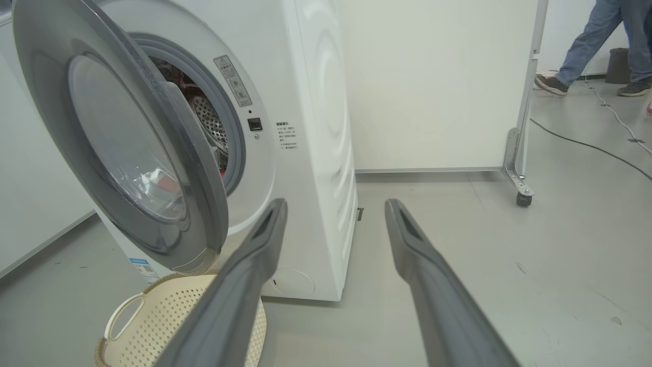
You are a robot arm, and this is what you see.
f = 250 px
the door at x=204, y=204 vs the spot at pixel x=590, y=244 farther - the spot at pixel x=590, y=244
the spot at pixel x=404, y=325 vs the spot at pixel x=221, y=14 farther - the spot at pixel x=404, y=325
the spot at pixel x=299, y=120 vs the spot at pixel x=326, y=310 farther - the spot at pixel x=326, y=310
3D distance between the door at x=204, y=204 and the spot at pixel x=590, y=244 - 99 cm
depth reading for the spot at pixel x=314, y=110 - 42 cm
